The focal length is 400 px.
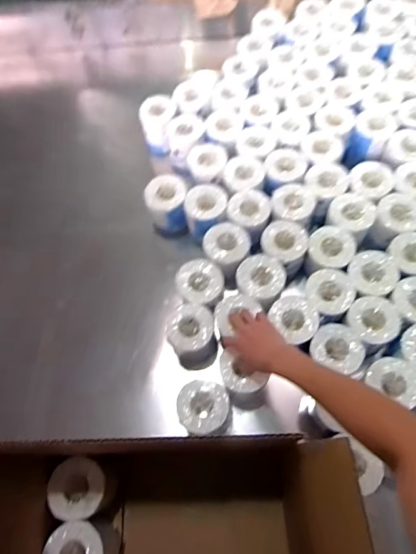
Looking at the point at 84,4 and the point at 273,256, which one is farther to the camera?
the point at 84,4

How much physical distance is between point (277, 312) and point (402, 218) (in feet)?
1.101

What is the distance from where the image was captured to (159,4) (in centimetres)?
118.1

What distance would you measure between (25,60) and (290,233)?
1.191m

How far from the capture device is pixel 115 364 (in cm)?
84.1

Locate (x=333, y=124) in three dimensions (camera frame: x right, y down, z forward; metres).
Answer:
(0.302, -0.367, 0.959)

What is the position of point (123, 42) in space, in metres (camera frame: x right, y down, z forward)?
(-0.269, -0.745, 1.268)

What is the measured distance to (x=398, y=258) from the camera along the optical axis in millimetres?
798

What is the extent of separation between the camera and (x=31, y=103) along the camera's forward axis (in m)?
1.262

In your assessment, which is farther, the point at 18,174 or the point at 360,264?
the point at 18,174

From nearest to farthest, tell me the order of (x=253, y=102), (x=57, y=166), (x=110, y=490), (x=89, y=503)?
1. (x=89, y=503)
2. (x=110, y=490)
3. (x=253, y=102)
4. (x=57, y=166)

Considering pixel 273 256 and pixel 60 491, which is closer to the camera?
pixel 60 491

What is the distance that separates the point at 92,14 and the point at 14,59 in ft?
1.187

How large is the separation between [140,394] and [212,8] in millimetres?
1120

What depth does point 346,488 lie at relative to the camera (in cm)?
37.5

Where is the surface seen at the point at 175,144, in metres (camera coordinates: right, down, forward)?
(-0.081, -0.333, 1.000)

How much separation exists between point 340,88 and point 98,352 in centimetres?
86.7

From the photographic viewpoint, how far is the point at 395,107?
0.961 meters

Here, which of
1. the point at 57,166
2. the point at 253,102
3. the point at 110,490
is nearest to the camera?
the point at 110,490

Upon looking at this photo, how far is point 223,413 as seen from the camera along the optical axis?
699 millimetres

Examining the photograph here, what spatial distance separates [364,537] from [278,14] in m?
1.274

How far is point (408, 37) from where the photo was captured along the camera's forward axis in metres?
1.063

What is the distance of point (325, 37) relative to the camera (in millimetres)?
1095
